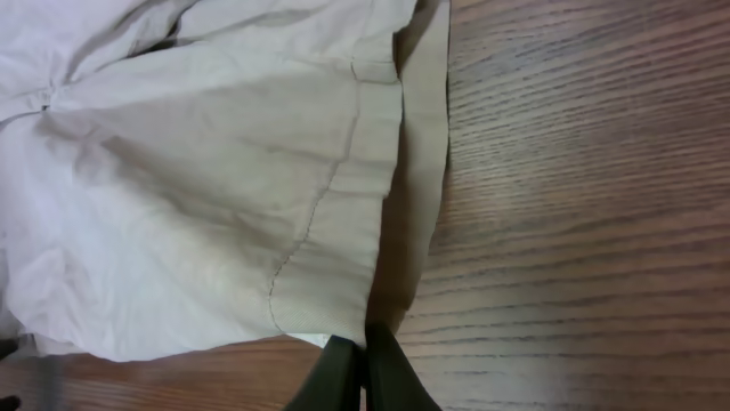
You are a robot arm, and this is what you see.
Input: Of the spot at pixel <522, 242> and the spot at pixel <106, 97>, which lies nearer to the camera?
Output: The spot at pixel <522, 242>.
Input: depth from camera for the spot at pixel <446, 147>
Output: 8.2 inches.
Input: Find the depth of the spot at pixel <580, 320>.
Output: 7.5 inches.
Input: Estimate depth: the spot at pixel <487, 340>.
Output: 8.2 inches.
